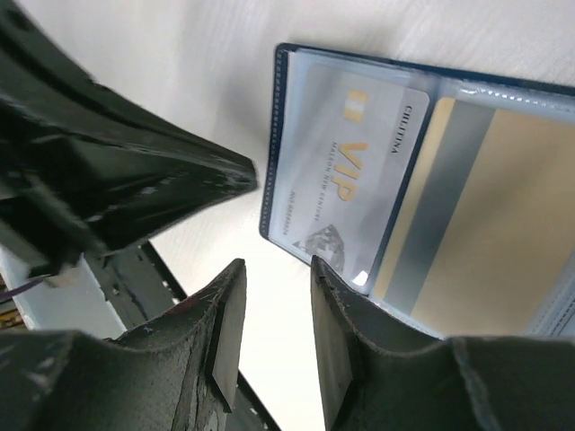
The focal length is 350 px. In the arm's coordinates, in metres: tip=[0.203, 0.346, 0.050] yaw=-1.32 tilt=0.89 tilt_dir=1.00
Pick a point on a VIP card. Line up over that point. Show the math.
VIP card: at (346, 175)
Going straight down, the gripper lands at: (328, 243)
Error right in the image: about 0.009 m
Error up in the image: about 0.035 m
Image right, in the arm's axes = (cos(yaw), sin(yaw)) = (cos(-1.32), sin(-1.32)) = (0.248, -0.969)
Image up, in the arm's axes = (-sin(yaw), cos(yaw)) = (0.969, 0.248)
Move = error right * image right + error up * image up = 0.009 * (0.248, -0.969) + 0.035 * (0.969, 0.248) = (0.036, 0.000) m
New position = tip + move = (0.203, 0.346) + (0.036, 0.000) = (0.239, 0.346) m
Distance to move = sqrt(0.036^2 + 0.000^2) = 0.036 m
Lined up already (within 0.02 m)? 0.036 >= 0.02, so no
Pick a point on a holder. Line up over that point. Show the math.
Holder: at (286, 180)
Going straight down, the gripper lands at: (328, 243)
Error right in the image: about -0.028 m
Error up in the image: about 0.029 m
Image right, in the arm's axes = (cos(yaw), sin(yaw)) = (cos(-1.32), sin(-1.32)) = (0.248, -0.969)
Image up, in the arm's axes = (-sin(yaw), cos(yaw)) = (0.969, 0.248)
Move = error right * image right + error up * image up = -0.028 * (0.248, -0.969) + 0.029 * (0.969, 0.248) = (0.021, 0.034) m
New position = tip + move = (0.203, 0.346) + (0.021, 0.034) = (0.224, 0.380) m
Distance to move = sqrt(0.021^2 + 0.034^2) = 0.040 m
Lined up already (within 0.02 m)? 0.040 >= 0.02, so no
